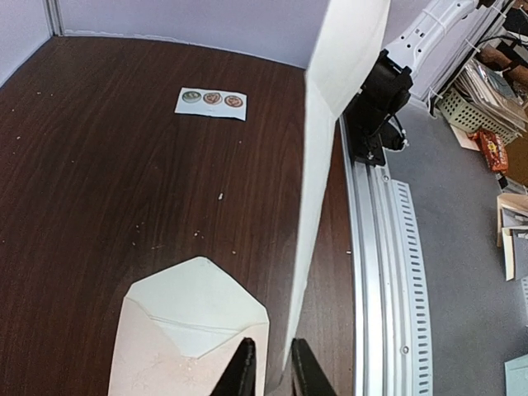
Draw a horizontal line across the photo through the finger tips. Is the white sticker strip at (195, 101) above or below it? above
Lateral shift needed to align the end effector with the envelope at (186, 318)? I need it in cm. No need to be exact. left 9
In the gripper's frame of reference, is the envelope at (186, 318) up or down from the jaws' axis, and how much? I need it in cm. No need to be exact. down 13
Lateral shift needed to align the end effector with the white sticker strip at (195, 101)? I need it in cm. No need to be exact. left 13
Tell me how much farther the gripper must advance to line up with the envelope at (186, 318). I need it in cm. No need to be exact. 13
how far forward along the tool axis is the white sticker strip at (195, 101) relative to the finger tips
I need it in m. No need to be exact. 0.39
